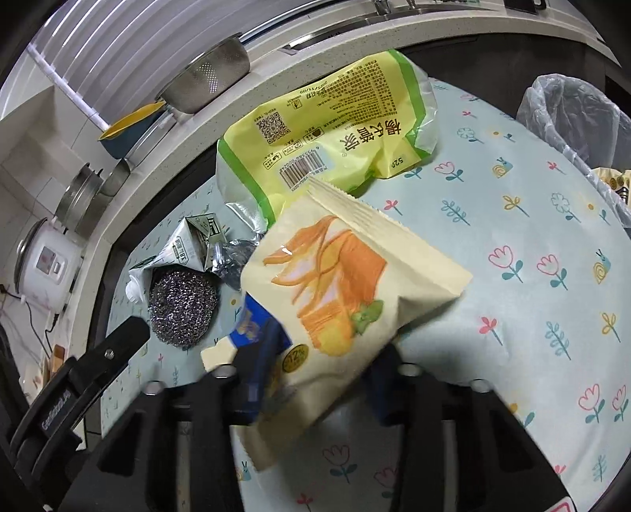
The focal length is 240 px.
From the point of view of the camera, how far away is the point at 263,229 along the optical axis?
0.169m

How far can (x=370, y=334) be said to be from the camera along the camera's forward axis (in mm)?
90

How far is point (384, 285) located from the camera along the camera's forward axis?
3.78 inches

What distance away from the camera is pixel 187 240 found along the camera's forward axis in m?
0.165

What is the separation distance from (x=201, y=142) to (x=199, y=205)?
0.123m

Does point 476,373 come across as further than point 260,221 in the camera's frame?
No

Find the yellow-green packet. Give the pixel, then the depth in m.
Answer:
[335, 142], 0.156 m

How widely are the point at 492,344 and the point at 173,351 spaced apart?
248 millimetres

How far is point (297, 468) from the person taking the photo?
0.101 metres

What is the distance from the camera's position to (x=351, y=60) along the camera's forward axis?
0.273 m

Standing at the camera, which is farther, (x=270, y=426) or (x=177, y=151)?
(x=177, y=151)

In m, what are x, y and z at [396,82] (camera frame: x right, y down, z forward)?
(0.053, -0.121, 0.123)

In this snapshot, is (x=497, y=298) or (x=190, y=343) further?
(x=190, y=343)

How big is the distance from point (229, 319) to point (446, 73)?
0.502 metres

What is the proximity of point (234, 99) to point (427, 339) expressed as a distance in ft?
1.290

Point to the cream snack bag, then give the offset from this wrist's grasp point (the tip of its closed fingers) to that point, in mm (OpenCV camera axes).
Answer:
(347,284), offset (12, -28, -26)

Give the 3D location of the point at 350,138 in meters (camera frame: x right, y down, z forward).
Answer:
(0.023, -0.088, 0.154)

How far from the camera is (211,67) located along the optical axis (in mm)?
361

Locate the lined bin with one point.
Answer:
(571, 117)

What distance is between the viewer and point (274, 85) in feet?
0.952
